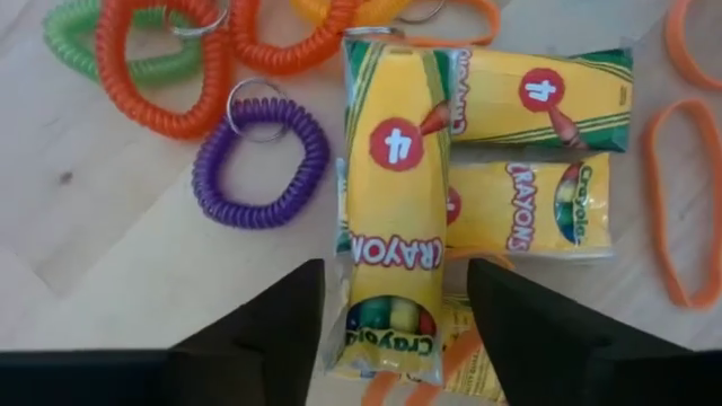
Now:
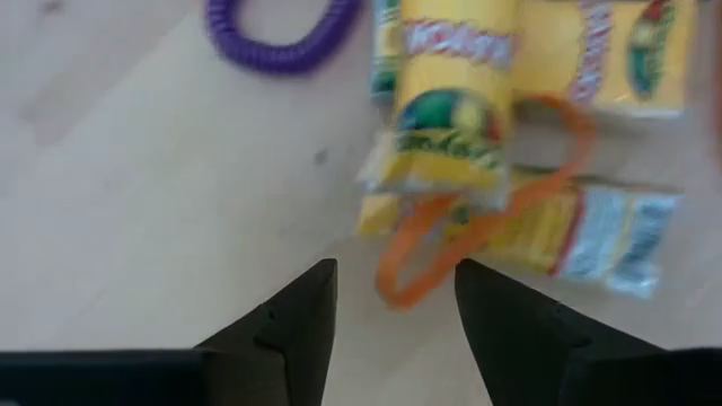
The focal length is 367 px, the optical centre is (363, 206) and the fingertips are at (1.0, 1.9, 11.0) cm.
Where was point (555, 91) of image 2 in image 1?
[497, 245]
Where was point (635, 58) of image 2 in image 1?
[563, 211]
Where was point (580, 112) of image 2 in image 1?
[521, 258]
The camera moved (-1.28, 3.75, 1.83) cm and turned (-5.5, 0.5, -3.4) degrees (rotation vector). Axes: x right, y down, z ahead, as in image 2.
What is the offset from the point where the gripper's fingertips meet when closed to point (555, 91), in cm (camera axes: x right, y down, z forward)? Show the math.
Same point in image 1: (497, 245)
Lens distortion: small
Corrected for the turn = (497, 245) rotated by (5.5, -0.5, 3.4) degrees = (491, 217)
Parallax in y = 217 - 91 = 126 px
Pixels from centre = 217 - 206 = 11 px
Depth = (focal length * move down - pixels from centre * move ahead) / parallax = (367 * 3.75 - 11 * 1.83) / 126 = (1376.25 - 20.13) / 126 = 1356.12 / 126 = 10.8 cm
Right of the camera = (x - centre x) * depth / focal length = (555 - 363) * 10.8 / 367 = 5.7 cm
Down from the camera = (y - centre y) * depth / focal length = (91 - 206) * 10.8 / 367 = -3.4 cm
From the fingertips = (right, down, depth) - fingertips = (5.7, -3.4, 10.8) - (1.0, 1.9, 11.0) = (4.7, -5.3, -0.2) cm
If I closed now, would that point be between the fingertips? no
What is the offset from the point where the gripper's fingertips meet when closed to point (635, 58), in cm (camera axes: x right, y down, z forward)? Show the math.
Same point in image 1: (563, 211)
Lens distortion: small
Corrected for the turn = (563, 211) rotated by (5.5, -0.5, 3.4) degrees = (560, 188)
Parallax in y = 188 - 58 = 130 px
Pixels from centre = 188 - 206 = -18 px
Depth = (focal length * move down - pixels from centre * move ahead) / parallax = (367 * 3.75 - (-18) * 1.83) / 130 = (1376.25 - (-32.94)) / 130 = 1409.19 / 130 = 10.8 cm
Right of the camera = (x - centre x) * depth / focal length = (635 - 363) * 10.8 / 367 = 8.0 cm
Down from the camera = (y - centre y) * depth / focal length = (58 - 206) * 10.8 / 367 = -4.4 cm
From the fingertips = (right, down, depth) - fingertips = (8.0, -4.4, 10.8) - (1.0, 1.9, 11.0) = (7.0, -6.3, -0.2) cm
If I closed now, would that point be between the fingertips? no
